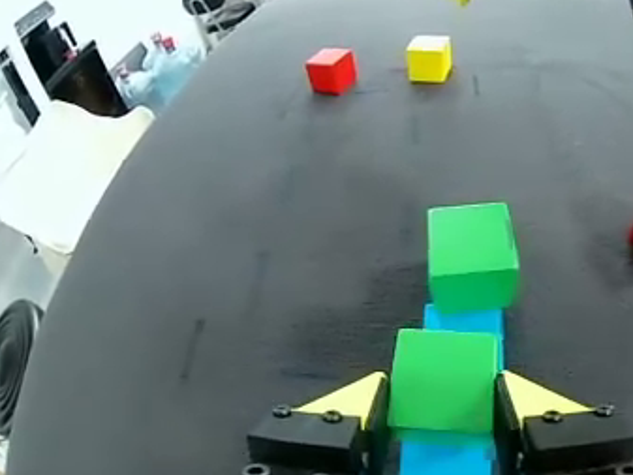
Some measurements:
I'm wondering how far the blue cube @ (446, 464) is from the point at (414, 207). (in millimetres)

148mm

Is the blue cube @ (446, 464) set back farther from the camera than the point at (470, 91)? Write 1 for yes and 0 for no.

0

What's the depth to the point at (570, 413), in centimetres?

6.7cm

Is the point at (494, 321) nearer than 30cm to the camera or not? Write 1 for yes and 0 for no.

1

